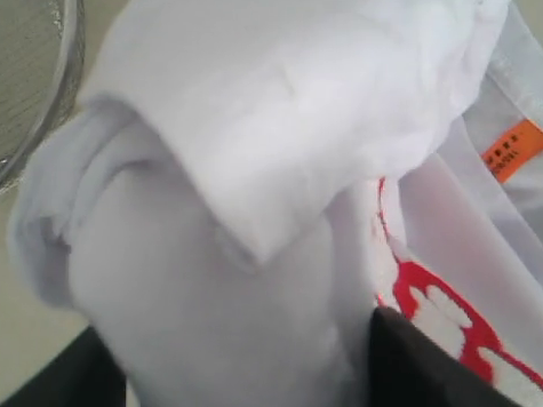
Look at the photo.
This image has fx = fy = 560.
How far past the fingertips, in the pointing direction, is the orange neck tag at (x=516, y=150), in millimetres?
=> For the fingertips to be even with the orange neck tag at (x=516, y=150), the arm must advance 138 millimetres.
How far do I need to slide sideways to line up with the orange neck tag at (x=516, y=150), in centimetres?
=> Lining my fingers up with the orange neck tag at (x=516, y=150) takes a sideways move of 12.1 centimetres right.
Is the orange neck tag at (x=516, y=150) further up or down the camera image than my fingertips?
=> In the camera image, the orange neck tag at (x=516, y=150) appears further up.
